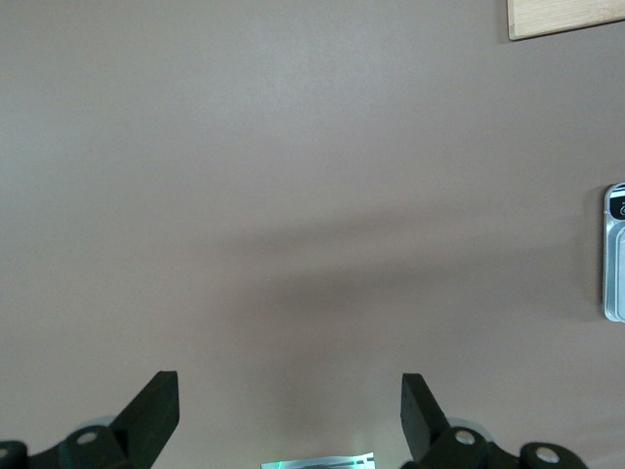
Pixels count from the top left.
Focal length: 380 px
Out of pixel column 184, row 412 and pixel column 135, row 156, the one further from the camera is pixel column 184, row 412.
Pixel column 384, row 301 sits 56.6cm from the camera.
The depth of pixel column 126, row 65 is 48.7cm.
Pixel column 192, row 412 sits 62.5cm from the camera.
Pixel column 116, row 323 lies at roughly 58.5cm from the camera.
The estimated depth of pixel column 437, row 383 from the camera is 60.1cm.
